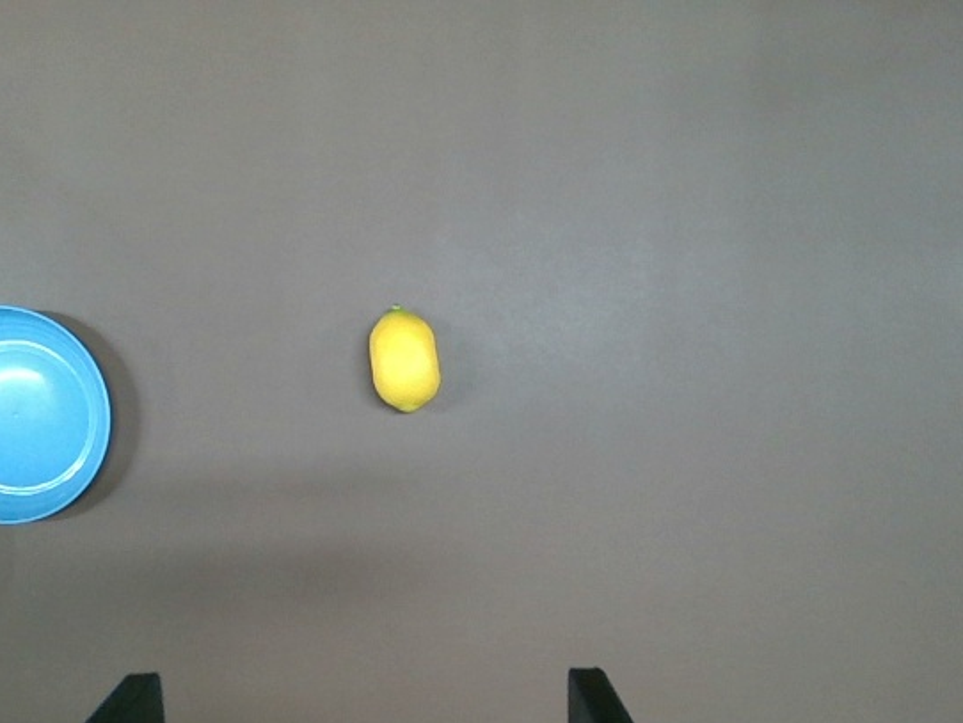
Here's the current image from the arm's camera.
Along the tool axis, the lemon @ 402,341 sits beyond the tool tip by 41.8 centimetres.
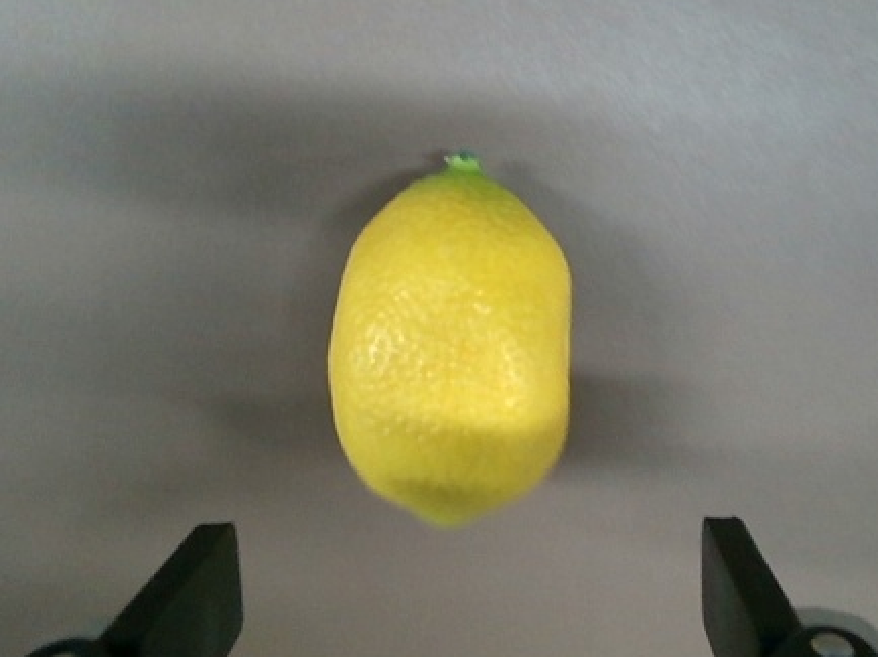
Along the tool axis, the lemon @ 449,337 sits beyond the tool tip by 0.9 centimetres.
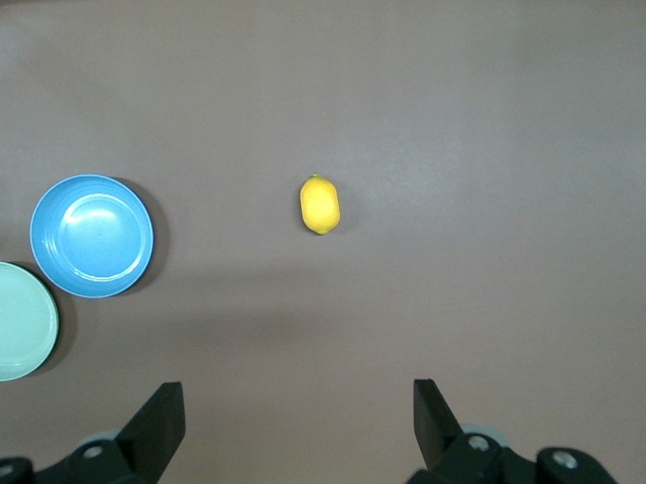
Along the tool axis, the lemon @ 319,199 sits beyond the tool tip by 41.7 centimetres.
